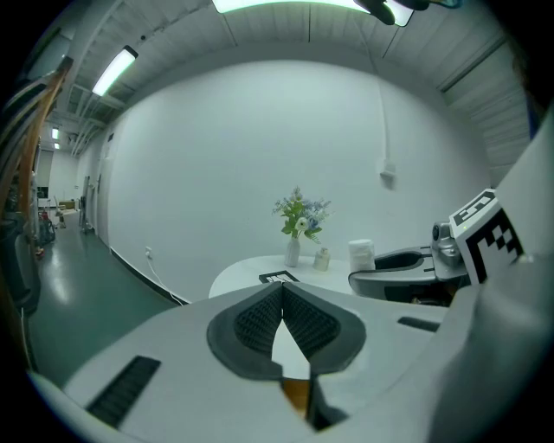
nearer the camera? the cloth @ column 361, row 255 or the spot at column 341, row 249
cloth @ column 361, row 255

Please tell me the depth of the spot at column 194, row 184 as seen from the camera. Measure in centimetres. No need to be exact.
78

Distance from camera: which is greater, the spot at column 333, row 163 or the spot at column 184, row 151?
spot at column 184, row 151

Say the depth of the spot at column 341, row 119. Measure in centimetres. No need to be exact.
64

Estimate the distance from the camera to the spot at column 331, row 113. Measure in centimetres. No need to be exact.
64

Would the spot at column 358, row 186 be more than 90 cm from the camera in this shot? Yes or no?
No

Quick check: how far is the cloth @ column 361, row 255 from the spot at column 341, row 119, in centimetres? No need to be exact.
86

